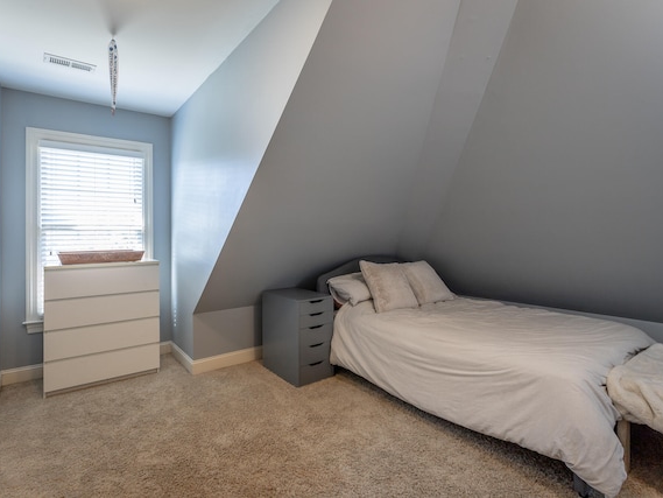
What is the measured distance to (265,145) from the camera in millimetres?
2180

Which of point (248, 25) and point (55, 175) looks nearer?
point (248, 25)

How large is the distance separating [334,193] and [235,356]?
5.54 ft

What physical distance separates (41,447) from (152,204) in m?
2.10

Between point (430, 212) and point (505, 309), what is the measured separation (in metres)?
1.02

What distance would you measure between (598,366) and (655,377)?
22cm

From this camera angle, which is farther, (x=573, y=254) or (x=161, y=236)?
(x=161, y=236)

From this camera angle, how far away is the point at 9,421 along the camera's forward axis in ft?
7.45

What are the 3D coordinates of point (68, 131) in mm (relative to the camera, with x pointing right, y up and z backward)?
(-2182, 974, -3048)

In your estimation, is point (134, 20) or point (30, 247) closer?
point (134, 20)

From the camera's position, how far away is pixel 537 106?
2.32 meters

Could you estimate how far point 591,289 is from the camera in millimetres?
3031

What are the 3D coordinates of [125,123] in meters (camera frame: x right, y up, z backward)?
(-1.85, 1.13, -3.32)

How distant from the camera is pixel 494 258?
3.39 metres

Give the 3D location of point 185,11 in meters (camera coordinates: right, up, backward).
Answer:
(-0.77, 1.25, -1.96)

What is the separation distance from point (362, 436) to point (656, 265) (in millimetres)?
2310

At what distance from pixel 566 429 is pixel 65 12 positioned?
3181 mm

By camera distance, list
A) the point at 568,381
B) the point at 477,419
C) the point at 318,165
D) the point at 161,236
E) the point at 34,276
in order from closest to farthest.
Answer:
the point at 568,381
the point at 477,419
the point at 318,165
the point at 34,276
the point at 161,236

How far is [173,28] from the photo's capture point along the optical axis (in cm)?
211

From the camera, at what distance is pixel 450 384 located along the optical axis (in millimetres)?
2159

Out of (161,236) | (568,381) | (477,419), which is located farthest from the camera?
(161,236)

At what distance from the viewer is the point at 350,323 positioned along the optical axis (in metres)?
2.90

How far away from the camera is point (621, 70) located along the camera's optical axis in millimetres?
1964
